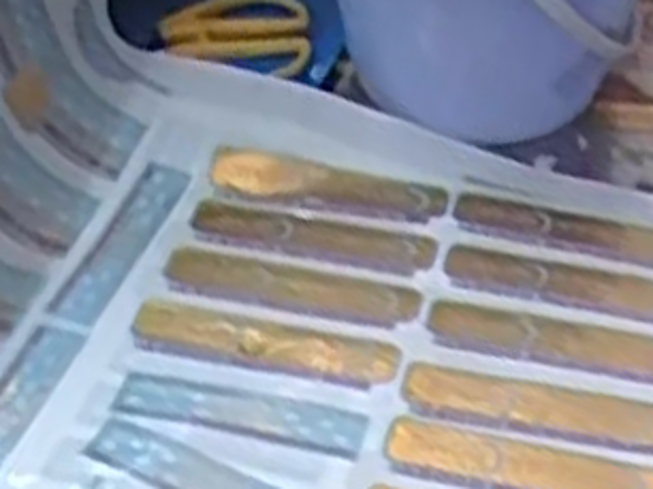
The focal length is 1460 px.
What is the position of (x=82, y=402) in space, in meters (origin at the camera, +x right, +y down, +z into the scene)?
(-0.080, 0.052, 0.495)

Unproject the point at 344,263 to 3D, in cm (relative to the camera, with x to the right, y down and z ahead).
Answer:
(0.7, 0.7, 54.1)

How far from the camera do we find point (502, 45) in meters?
0.540

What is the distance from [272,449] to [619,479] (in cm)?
11.3

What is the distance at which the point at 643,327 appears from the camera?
0.520 metres

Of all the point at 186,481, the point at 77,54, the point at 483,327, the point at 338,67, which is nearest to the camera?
the point at 186,481

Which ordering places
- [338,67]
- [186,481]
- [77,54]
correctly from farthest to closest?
[338,67]
[77,54]
[186,481]

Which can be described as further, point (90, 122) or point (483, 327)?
point (90, 122)

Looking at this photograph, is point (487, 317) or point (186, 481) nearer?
point (186, 481)

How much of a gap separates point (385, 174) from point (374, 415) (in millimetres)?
122

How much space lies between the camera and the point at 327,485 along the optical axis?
0.470 m

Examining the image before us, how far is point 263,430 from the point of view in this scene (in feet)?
1.598

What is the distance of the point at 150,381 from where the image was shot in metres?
0.502

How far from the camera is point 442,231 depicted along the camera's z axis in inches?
21.94

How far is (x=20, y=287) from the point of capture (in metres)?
0.532

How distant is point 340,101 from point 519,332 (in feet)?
0.424

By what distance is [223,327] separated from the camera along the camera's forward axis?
0.519m

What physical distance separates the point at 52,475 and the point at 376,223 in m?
0.160

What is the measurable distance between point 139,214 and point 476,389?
14.8 centimetres

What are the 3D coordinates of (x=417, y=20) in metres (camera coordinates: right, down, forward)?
(0.035, -0.086, 0.559)

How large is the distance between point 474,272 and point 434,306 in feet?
0.085

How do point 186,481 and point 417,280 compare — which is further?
point 417,280

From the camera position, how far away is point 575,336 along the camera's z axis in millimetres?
513
